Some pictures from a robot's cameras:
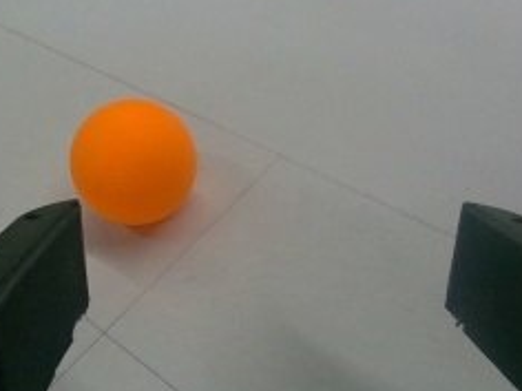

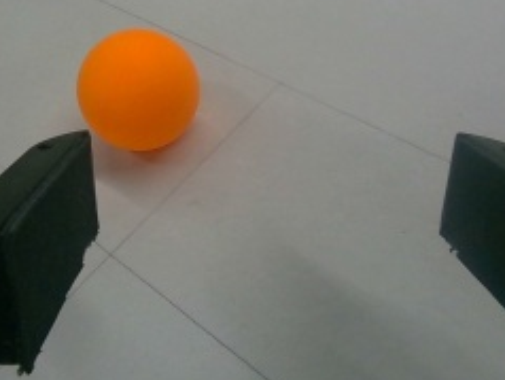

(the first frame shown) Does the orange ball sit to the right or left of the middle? left
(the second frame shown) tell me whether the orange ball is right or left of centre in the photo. left
